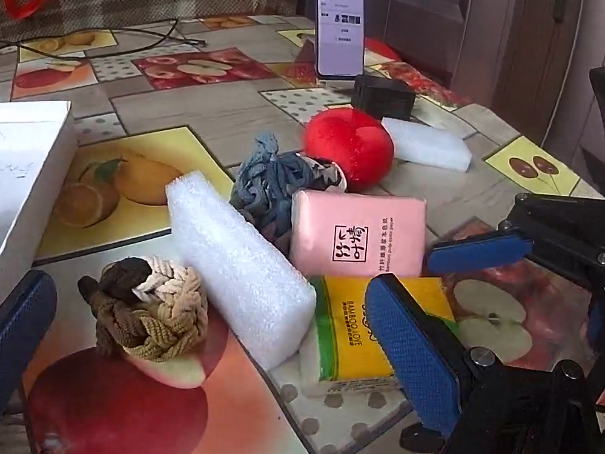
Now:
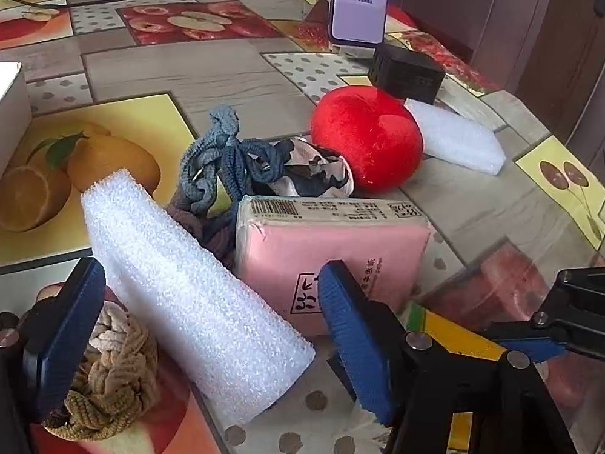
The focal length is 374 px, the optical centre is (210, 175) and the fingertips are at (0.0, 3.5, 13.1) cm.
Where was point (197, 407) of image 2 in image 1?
[235, 338]
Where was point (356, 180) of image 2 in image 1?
[347, 179]
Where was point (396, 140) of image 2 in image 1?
[371, 146]
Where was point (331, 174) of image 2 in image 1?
[327, 177]
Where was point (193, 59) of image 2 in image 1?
[204, 99]
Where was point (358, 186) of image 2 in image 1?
[349, 184]
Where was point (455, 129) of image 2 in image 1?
[426, 137]
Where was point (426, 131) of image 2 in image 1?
[397, 140]
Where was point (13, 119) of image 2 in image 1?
[68, 146]
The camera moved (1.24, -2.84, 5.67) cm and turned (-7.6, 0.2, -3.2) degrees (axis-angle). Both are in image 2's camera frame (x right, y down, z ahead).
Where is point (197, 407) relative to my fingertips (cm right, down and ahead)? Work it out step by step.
In image 1: (235, 338)
Lens distortion: too large to triangulate
Estimated depth ≈ 11.6 cm
Right of the camera ≈ -0.5 cm
Down from the camera ≈ 8.4 cm
Offset = (right, down, depth) - fingertips = (-0.5, 8.4, 11.6) - (0.0, 3.5, 13.1) = (-0.5, 4.9, -1.5) cm
Between the fingers? no
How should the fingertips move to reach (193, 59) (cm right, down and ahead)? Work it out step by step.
In image 1: (204, 99)
Lens distortion: small
With the camera's turn undone = (204, 99) rotated by (7.6, -0.2, 3.2) degrees = (208, 45)
Parallax in x = 208 - 193 = 15 px
Pixels from centre = 208 - 210 = -2 px
Depth = (focal length · move right - pixels from centre · move ahead) / parallax = (374 · 1.24 - (-2) · 5.67) / 15 = (463.76 - (-11.34)) / 15 = 475.1 / 15 = 31.7 cm
Right of the camera ≈ -1.5 cm
Down from the camera ≈ -10.1 cm
Offset = (right, down, depth) - fingertips = (-1.5, -10.1, 31.7) - (0.0, 3.5, 13.1) = (-1.5, -13.6, 18.6) cm
Between the fingers? no
